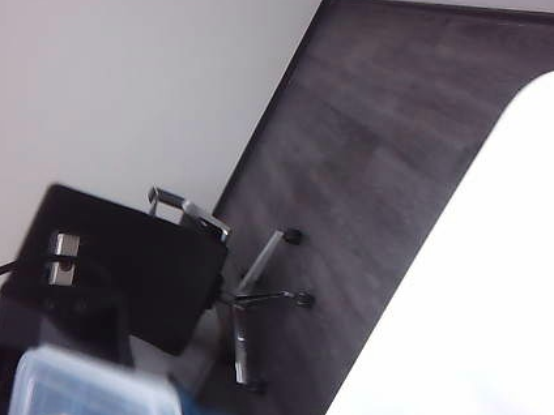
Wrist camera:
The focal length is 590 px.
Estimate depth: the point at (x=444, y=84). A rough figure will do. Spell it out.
two hundred four centimetres
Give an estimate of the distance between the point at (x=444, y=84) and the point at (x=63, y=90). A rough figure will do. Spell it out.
two hundred three centimetres
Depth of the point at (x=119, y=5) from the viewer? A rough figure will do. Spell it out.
three hundred seven centimetres
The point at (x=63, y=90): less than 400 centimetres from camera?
yes
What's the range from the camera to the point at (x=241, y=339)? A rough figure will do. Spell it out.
two hundred sixty-one centimetres
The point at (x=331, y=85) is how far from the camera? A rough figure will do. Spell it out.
three hundred one centimetres
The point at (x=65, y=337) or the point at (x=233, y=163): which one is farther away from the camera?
the point at (x=233, y=163)
